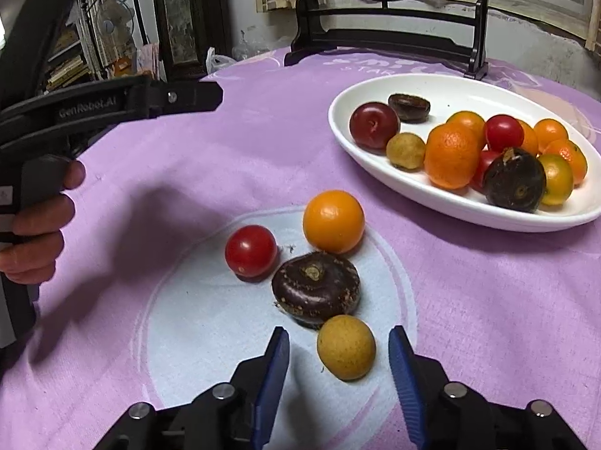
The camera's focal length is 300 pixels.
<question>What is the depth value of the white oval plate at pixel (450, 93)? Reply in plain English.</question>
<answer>It's 292mm away.</answer>
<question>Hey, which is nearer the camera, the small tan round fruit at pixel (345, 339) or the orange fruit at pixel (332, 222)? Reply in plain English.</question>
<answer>the small tan round fruit</answer>
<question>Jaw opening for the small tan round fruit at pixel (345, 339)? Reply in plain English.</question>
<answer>Something like 27mm.</answer>
